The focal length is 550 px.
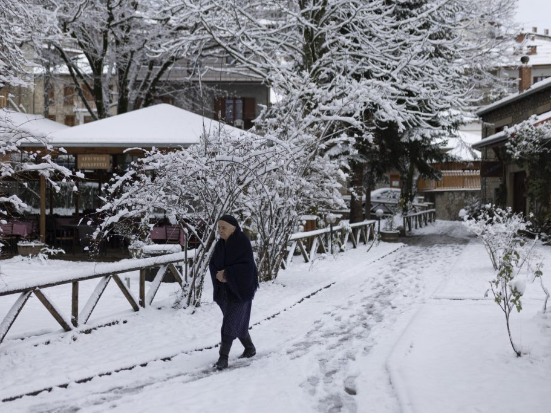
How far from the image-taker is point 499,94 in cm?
3217

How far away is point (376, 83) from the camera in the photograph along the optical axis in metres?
12.2

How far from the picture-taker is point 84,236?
1429 cm

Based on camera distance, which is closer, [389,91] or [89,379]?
[89,379]

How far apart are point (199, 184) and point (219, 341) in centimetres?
247

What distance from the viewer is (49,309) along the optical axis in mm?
6538

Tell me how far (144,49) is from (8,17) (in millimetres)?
12880

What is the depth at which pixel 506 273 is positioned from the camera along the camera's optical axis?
6380 mm

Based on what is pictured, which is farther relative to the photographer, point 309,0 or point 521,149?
point 521,149

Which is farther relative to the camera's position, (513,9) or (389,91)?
(513,9)

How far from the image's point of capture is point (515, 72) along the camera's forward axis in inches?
1666

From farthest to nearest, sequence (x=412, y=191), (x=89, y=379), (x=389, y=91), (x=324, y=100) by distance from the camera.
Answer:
(x=412, y=191) → (x=389, y=91) → (x=324, y=100) → (x=89, y=379)

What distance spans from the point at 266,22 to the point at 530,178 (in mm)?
10772

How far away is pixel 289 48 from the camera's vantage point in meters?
17.3

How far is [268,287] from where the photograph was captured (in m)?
10.4

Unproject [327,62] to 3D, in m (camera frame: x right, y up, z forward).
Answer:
(1.48, 4.10, 15.70)

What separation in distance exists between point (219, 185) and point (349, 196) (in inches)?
890

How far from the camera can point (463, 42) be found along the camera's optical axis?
18.5 metres

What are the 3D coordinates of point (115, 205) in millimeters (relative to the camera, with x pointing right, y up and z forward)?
(-2303, 17, 7976)

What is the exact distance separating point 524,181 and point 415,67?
9.43 m

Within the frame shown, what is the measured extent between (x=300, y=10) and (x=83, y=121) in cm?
3306

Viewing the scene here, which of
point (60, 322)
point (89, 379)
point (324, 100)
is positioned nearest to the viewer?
point (89, 379)

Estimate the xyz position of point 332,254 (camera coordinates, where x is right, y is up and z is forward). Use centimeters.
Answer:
(158, -132, 1519)
